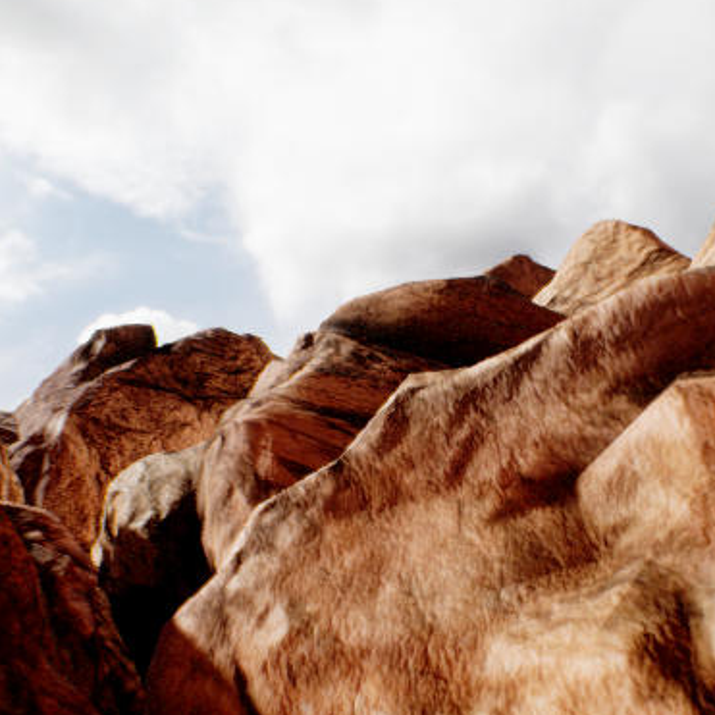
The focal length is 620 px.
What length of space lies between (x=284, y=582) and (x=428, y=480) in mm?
1551

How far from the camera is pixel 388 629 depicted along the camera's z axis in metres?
4.47

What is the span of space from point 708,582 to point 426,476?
2721 mm

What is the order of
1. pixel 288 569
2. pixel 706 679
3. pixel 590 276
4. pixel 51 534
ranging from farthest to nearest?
pixel 590 276, pixel 51 534, pixel 288 569, pixel 706 679

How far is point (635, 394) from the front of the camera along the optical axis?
14.4 feet

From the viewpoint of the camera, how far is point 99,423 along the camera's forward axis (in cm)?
3444

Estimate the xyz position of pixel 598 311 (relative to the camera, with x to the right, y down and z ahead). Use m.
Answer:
(1.90, -0.36, 4.71)

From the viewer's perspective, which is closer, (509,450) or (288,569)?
(509,450)

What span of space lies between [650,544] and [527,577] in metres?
1.12

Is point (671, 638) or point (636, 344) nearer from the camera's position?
point (671, 638)

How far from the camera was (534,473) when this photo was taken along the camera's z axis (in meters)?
4.77

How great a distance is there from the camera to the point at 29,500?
107 feet

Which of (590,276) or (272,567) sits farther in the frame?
(590,276)

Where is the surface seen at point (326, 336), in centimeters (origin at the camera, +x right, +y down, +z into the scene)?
(-58, -38, 1372)

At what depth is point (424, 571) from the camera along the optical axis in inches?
190

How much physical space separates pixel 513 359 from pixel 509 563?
175cm

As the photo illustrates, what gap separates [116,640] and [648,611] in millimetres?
10461

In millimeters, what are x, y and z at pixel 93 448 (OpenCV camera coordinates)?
(-13049, 4833, 33429)

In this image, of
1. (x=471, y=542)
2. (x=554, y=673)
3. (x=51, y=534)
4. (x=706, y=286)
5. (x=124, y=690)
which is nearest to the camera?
(x=554, y=673)

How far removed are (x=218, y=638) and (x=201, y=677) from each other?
332mm

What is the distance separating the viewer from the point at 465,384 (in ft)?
18.3

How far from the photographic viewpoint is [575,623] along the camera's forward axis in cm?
361

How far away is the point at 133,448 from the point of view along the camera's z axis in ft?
112
